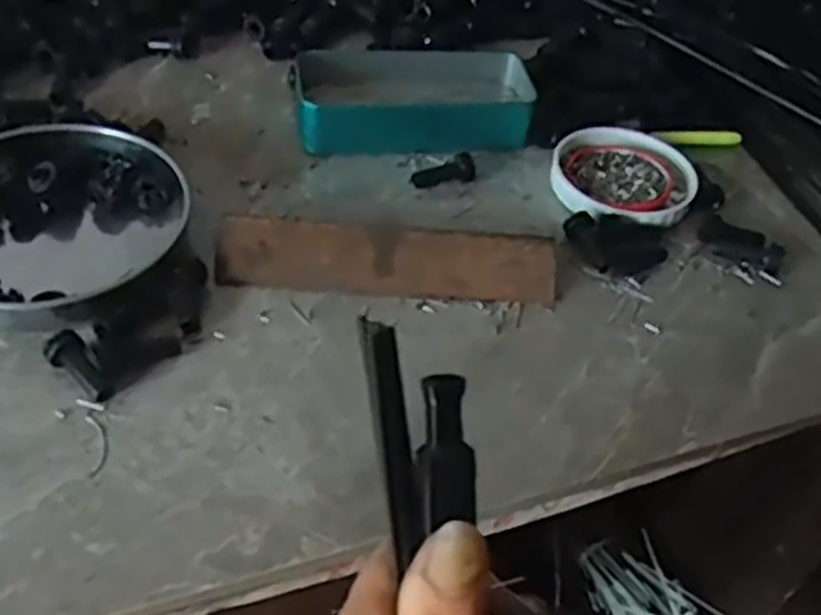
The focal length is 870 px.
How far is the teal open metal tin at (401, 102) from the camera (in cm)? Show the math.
Endpoints: (296, 102), (534, 102)
Real size: about 15.5 cm
Size in pixels = 534 - 296 = 238 px
Distance = focal length * real size / size in pixels = 870 * 15.5 / 238 = 56.7 cm
